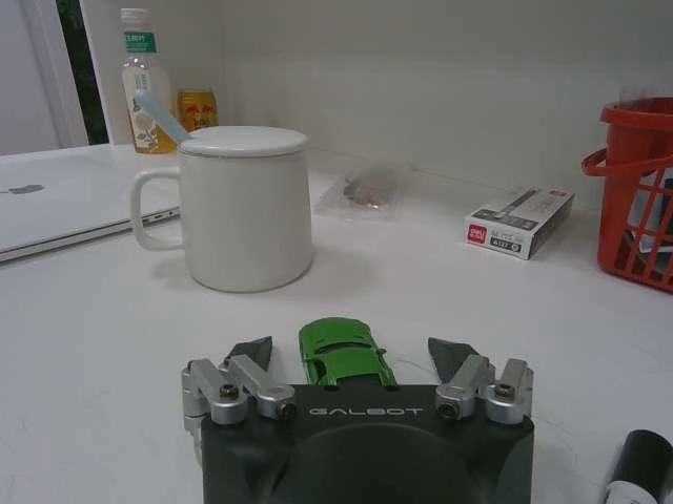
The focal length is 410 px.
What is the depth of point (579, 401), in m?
0.193
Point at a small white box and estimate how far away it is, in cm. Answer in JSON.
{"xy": [519, 219], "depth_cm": 34.7}
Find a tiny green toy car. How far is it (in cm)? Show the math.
Location: (341, 353)
Edge pixels: (300, 351), (385, 351)
Size in pixels = 385 − 300 = 85 px
Real size ≈ 4.2 cm
Depth = focal length × real size ÷ size in pixels = 410 × 4.2 ÷ 85 = 20.3 cm
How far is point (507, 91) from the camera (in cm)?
46.8
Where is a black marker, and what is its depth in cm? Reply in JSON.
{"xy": [637, 468], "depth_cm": 14.4}
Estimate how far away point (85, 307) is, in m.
0.258
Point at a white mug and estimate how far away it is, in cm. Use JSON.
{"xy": [243, 207], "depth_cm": 25.2}
